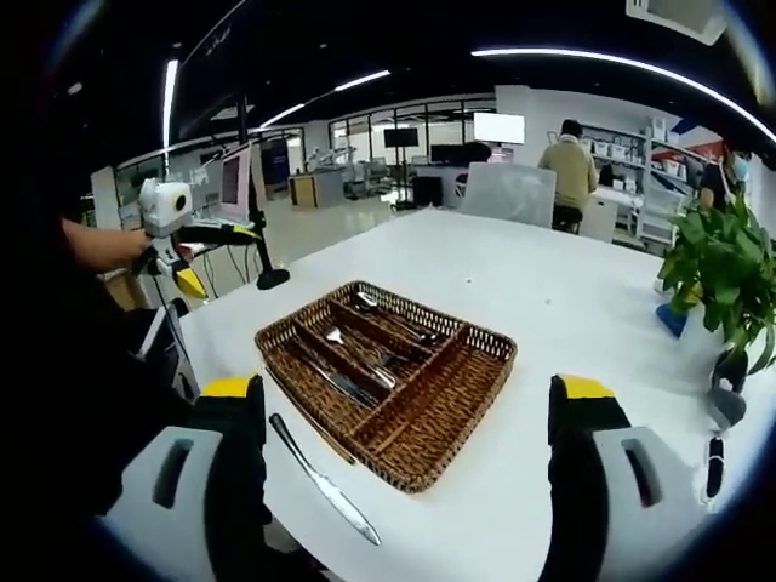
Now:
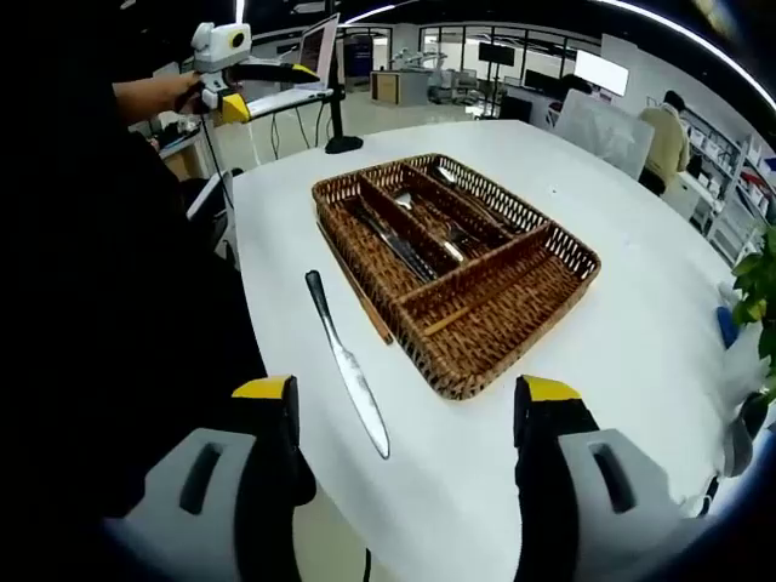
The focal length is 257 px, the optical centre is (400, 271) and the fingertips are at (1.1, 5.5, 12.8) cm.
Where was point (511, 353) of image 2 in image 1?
[451, 445]
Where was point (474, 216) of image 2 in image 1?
[397, 340]
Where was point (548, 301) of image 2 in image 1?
[477, 393]
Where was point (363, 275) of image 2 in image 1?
[316, 416]
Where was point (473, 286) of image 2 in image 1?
[409, 402]
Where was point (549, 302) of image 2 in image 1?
[478, 393]
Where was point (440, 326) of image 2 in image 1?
[390, 441]
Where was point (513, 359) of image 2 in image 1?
[455, 449]
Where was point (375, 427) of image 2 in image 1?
[362, 525]
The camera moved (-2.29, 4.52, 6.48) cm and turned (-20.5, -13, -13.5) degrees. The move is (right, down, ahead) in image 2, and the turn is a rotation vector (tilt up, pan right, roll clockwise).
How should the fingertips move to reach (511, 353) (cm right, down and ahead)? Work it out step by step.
In image 1: (451, 445)
Lens distortion: too large to triangulate
Depth by eye: about 17.5 cm
Right of the camera: about 8.4 cm
Down from the camera: about 6.2 cm
From the fingertips = (right, down, depth) - fingertips = (8.4, 6.2, 17.5) - (1.1, 5.5, 12.8) = (7.3, 0.7, 4.7) cm
Between the fingers? no
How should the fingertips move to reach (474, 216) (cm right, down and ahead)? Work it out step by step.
In image 1: (397, 340)
Lens distortion: too large to triangulate
Depth by eye: about 32.5 cm
Right of the camera: about 9.8 cm
Down from the camera: about -7.3 cm
From the fingertips = (right, down, depth) - fingertips = (9.8, -7.3, 32.5) - (1.1, 5.5, 12.8) = (8.7, -12.8, 19.7) cm
Between the fingers? no
